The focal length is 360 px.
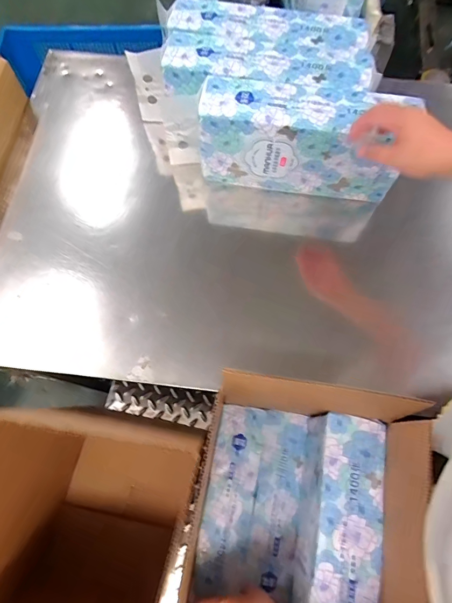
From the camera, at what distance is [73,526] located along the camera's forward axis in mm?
727

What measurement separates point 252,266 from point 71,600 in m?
0.71

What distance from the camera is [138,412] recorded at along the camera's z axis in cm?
86.1

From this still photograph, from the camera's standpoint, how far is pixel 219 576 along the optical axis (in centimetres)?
61.9

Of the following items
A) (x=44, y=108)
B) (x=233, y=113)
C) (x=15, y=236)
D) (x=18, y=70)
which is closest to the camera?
(x=233, y=113)

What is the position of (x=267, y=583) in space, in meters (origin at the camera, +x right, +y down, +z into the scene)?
(0.070, 0.473, 0.610)

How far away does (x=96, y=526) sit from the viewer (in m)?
0.75

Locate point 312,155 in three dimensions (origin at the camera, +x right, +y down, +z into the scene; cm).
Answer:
(14.4, -24.3, 60.8)

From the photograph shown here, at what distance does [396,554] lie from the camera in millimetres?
472

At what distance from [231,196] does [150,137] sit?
235 millimetres

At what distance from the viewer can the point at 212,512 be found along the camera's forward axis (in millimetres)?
648

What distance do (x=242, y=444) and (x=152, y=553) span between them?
0.960ft

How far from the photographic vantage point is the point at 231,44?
61.6 cm

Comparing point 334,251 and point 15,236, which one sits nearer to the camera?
point 15,236

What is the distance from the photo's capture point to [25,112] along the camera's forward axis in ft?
2.56

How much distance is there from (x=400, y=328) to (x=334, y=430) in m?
0.38

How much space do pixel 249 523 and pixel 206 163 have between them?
0.65 m

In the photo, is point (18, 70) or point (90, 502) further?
point (18, 70)

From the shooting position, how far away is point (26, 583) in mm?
606

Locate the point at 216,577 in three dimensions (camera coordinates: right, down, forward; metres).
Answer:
(-0.017, 0.470, 0.619)

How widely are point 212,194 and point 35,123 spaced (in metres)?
0.43

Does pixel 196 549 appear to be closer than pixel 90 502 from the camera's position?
Yes

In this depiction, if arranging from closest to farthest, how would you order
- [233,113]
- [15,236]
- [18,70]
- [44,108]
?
[233,113], [15,236], [44,108], [18,70]
